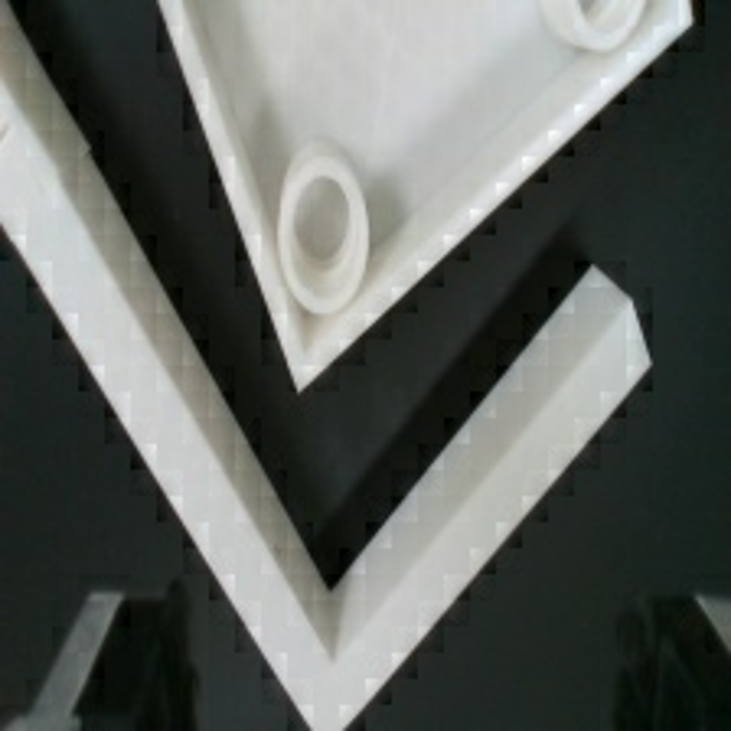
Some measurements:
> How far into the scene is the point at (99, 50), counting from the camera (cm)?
About 19.0 cm.
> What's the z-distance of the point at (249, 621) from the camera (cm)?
About 21.4 cm.
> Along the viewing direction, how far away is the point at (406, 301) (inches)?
About 8.8 in.
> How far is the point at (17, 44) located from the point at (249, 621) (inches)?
About 5.8 in.
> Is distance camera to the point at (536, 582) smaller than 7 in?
No.
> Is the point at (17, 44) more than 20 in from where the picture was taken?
No.
